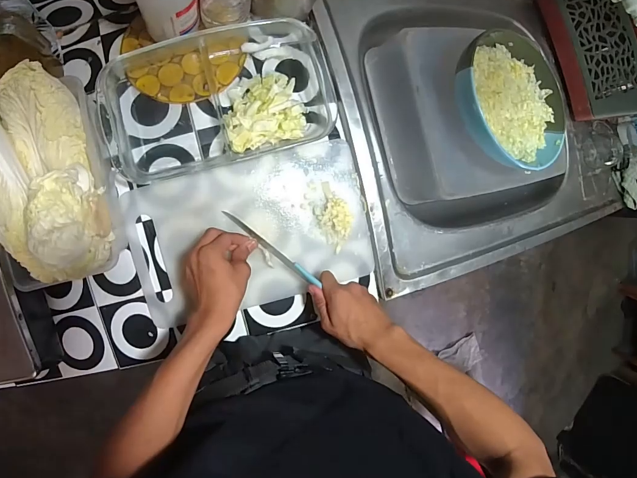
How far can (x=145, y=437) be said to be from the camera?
0.31 metres

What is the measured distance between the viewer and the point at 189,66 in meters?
0.45

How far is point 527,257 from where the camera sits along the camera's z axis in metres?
1.64

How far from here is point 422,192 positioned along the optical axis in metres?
0.58

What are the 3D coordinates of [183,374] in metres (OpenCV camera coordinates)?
(-0.141, 0.146, 0.365)

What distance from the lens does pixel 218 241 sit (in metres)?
0.44

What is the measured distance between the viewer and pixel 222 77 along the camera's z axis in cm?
46.8

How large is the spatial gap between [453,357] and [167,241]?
143.8 cm

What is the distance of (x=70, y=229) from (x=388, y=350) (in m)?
0.38

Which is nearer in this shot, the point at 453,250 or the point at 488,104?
the point at 488,104

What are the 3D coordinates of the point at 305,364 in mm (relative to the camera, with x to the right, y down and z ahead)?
(-11, 143, 415)

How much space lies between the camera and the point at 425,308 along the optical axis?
1506mm

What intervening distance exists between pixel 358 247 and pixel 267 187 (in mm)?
153

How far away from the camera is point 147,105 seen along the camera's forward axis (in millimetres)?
447

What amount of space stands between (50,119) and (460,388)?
52.8 centimetres

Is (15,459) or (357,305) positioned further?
(15,459)

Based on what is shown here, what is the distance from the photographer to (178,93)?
44.8 centimetres

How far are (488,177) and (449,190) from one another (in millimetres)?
90

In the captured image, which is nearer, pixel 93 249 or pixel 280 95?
pixel 93 249

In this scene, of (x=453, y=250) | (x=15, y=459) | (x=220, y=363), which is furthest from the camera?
(x=15, y=459)

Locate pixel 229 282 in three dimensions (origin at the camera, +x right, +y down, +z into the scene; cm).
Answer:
(-10.3, 5.1, 42.6)

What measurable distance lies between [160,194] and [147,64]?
18.4 centimetres

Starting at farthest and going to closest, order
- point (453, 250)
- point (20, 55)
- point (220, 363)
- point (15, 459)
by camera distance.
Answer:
point (15, 459) > point (453, 250) > point (220, 363) > point (20, 55)
